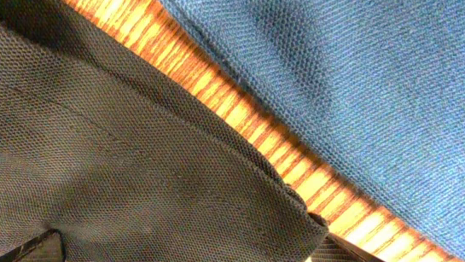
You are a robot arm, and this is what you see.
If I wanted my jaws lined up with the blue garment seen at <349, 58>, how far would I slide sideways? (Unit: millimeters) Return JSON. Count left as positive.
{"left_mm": -42}

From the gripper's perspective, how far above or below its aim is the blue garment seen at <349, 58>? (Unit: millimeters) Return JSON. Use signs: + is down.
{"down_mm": -61}

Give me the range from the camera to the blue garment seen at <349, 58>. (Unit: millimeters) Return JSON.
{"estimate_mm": 74}

